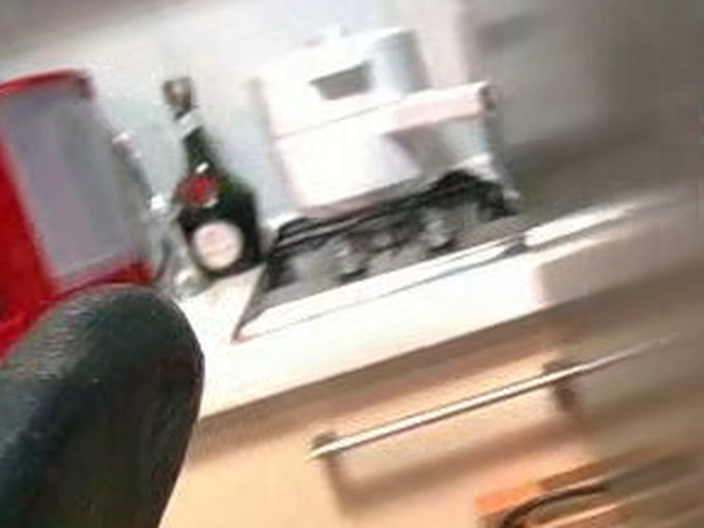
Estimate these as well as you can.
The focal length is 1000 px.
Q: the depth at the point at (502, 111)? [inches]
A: 27 inches.
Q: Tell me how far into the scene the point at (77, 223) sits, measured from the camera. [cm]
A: 104 centimeters.
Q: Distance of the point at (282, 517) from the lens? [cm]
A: 75 centimeters.
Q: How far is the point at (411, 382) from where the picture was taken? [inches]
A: 29 inches.
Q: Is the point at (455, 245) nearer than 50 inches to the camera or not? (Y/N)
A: Y.
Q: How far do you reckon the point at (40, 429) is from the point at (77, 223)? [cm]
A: 100 centimeters.
